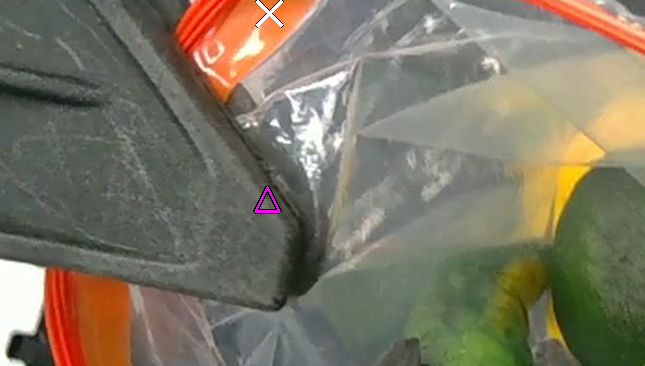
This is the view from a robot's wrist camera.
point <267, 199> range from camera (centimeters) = 10.8
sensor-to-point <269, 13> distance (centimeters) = 11.4
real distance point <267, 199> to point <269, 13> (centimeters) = 2.6
